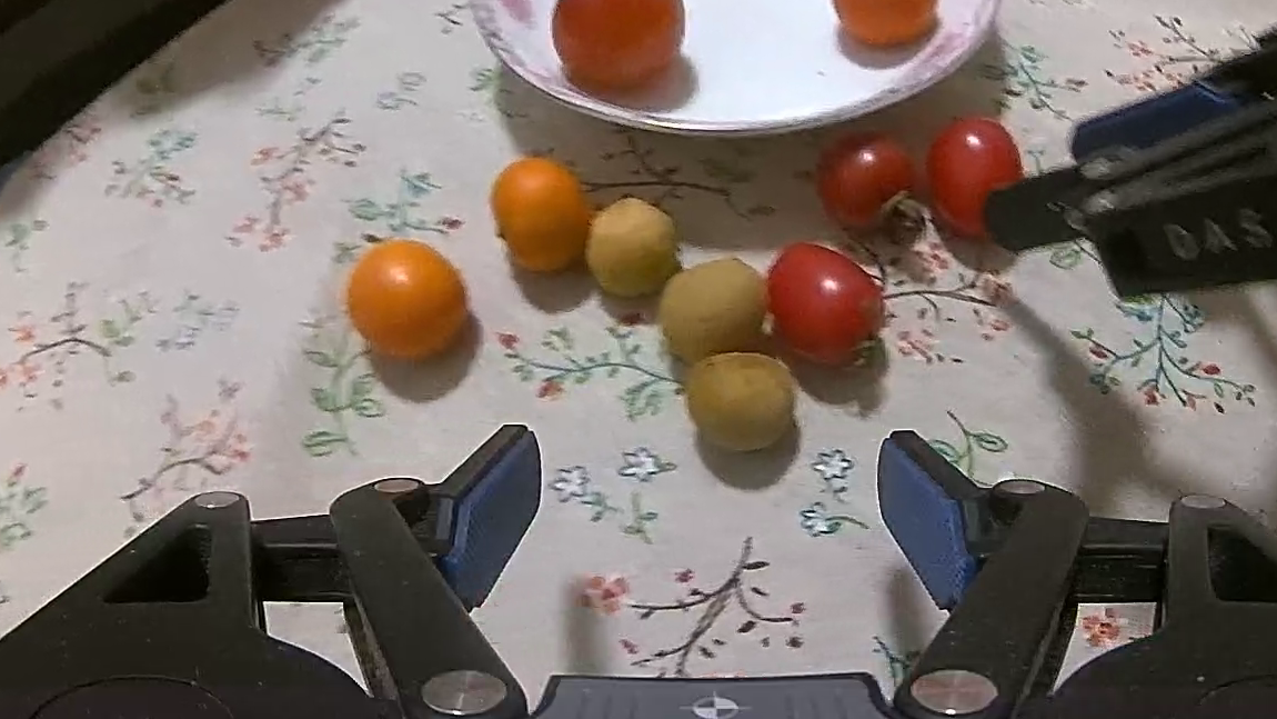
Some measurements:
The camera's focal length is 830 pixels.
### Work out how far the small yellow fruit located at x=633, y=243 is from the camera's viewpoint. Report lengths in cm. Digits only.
22.1

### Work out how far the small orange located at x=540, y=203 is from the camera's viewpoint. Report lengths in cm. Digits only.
22.1

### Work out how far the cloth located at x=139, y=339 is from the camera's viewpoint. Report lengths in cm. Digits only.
22.6

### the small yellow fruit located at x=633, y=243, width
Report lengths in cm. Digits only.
2.5

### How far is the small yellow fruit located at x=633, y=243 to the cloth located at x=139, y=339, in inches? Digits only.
6.7

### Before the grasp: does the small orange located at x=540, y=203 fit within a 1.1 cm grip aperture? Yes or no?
No.

